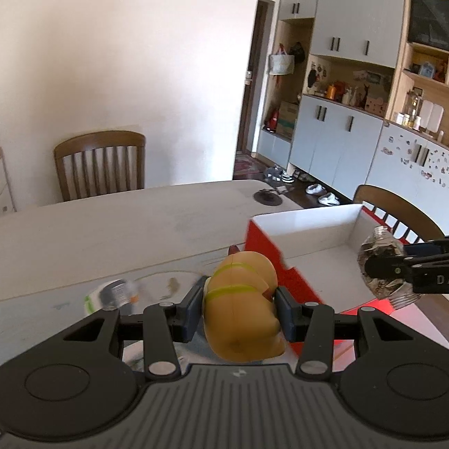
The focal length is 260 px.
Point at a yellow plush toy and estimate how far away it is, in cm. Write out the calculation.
Position in the image: (242, 304)
Opposite edges: (203, 311), (273, 303)
Size in pixels = √((273 − 203)² + (311 − 303)²) = 70 px
Real size ≈ 3.6 cm
Distance = focal length × real size ÷ size in pixels = 260 × 3.6 ÷ 70 = 13.4 cm
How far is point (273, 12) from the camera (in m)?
2.237
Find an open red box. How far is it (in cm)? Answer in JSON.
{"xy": [310, 238], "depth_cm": 49.6}
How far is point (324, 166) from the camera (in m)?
2.398
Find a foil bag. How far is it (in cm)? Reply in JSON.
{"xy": [383, 251], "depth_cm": 18.4}
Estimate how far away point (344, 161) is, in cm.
216.3
